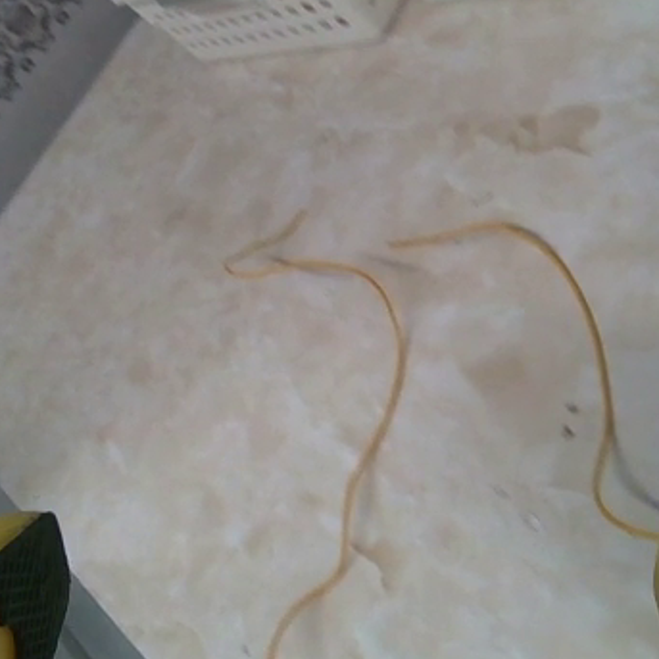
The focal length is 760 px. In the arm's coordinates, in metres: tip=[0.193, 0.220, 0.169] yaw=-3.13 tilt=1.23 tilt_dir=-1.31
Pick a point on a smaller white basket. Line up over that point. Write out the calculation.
Smaller white basket: pixel (241, 8)
Spot straight below the gripper: below the picture
Gap right in the picture: about -0.148 m
Gap up in the picture: about 0.386 m
Picture right, in the arm's axes = (cos(yaw), sin(yaw)) = (cos(-3.13), sin(-3.13)) = (-1.000, -0.012)
Picture up, in the arm's axes = (-sin(yaw), cos(yaw)) = (0.012, -1.000)
Move = gap right * picture right + gap up * picture up = -0.148 * (-1.000, -0.012) + 0.386 * (0.012, -1.000) = (0.153, -0.384) m
Target = tip + move = (0.193, 0.220) + (0.153, -0.384) = (0.346, -0.164) m
Distance to move = sqrt(0.153^2 + (-0.384)^2) = 0.413 m
Lined up to begin with (within 0.02 m)? 0.413 >= 0.02, so no
